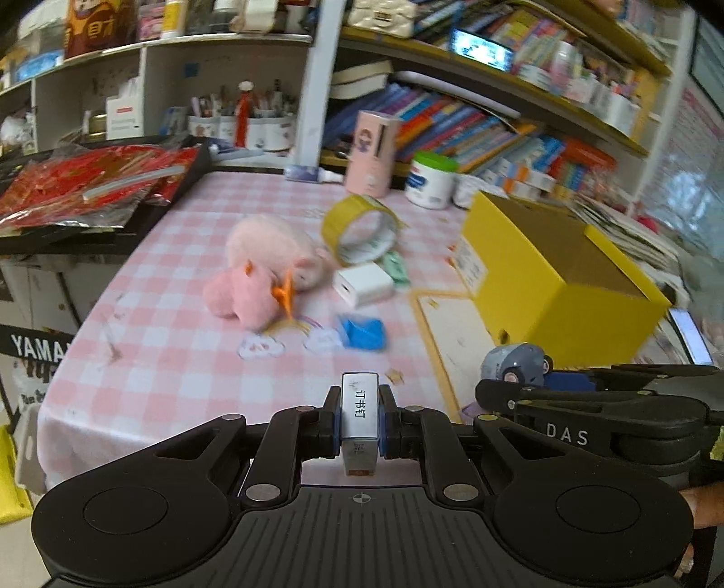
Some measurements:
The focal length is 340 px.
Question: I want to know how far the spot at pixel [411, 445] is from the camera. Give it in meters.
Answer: About 0.093 m

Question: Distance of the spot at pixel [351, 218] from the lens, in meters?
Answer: About 0.384 m

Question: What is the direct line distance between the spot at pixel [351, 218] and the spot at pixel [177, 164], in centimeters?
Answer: About 35.1 cm

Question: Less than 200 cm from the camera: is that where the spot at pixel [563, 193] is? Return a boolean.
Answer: True

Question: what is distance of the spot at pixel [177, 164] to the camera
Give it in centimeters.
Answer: About 47.8 cm

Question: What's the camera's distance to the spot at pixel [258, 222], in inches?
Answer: About 13.0 in

